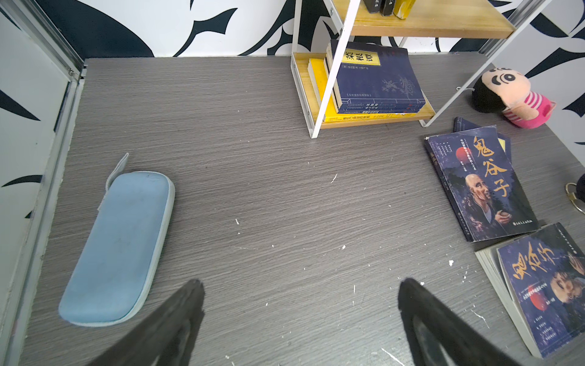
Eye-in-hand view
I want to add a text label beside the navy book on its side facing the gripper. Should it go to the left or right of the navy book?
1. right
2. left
2
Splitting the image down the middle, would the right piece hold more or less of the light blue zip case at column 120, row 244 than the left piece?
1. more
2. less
2
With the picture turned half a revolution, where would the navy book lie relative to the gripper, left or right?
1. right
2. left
2
